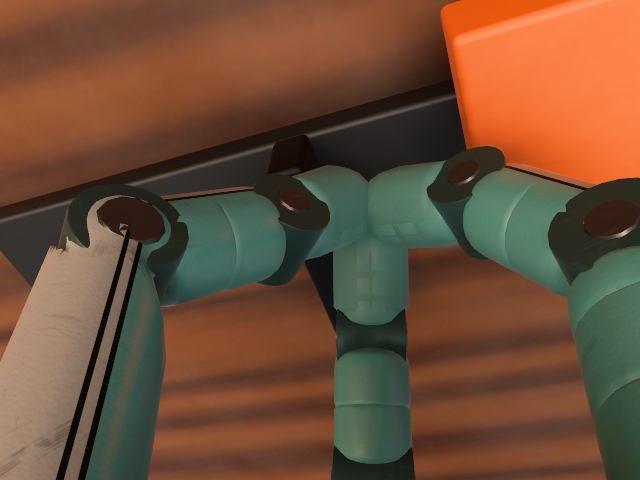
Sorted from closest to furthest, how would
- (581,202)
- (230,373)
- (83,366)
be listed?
1. (83,366)
2. (581,202)
3. (230,373)

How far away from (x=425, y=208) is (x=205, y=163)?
0.09 meters

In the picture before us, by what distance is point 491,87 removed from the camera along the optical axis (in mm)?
117

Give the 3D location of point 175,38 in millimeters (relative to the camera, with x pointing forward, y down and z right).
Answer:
(168, -61, -44)

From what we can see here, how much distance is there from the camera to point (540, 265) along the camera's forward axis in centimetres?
8.8

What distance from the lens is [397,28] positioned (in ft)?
0.53

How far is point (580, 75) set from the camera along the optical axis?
114 millimetres

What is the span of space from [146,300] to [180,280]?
14 millimetres

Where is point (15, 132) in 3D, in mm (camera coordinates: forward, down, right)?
(192, -37, -106)

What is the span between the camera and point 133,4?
16.3cm

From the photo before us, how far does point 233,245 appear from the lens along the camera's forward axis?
0.313 feet

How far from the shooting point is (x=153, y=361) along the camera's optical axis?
0.236 ft

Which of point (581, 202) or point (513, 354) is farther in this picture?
point (513, 354)

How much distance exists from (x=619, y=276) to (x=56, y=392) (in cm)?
6.9

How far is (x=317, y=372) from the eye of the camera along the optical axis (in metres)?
0.26

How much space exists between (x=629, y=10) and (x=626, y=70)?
0.01 m

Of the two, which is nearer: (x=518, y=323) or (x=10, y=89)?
(x=10, y=89)

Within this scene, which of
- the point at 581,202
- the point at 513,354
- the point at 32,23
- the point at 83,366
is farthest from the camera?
the point at 513,354

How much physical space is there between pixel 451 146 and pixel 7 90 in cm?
14.6

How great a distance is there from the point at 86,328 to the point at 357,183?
0.238 feet

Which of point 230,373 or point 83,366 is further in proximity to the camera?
point 230,373

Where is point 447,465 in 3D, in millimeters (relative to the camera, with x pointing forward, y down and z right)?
(302, 123, 70)

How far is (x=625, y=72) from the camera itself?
113 millimetres
